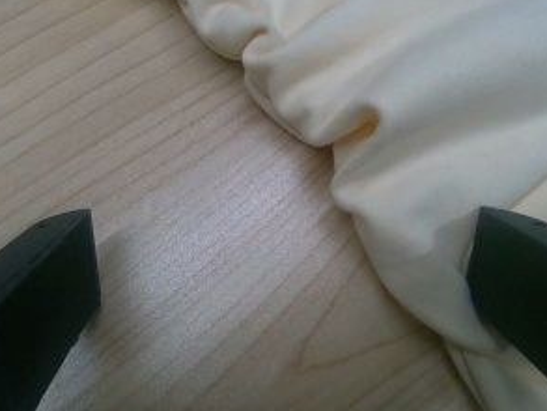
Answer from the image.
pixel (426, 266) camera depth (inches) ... 3.4
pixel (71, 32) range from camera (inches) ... 4.7
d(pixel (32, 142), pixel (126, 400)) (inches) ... 2.9
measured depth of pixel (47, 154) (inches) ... 4.2
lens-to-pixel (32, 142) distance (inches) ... 4.2
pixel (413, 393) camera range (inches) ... 3.8
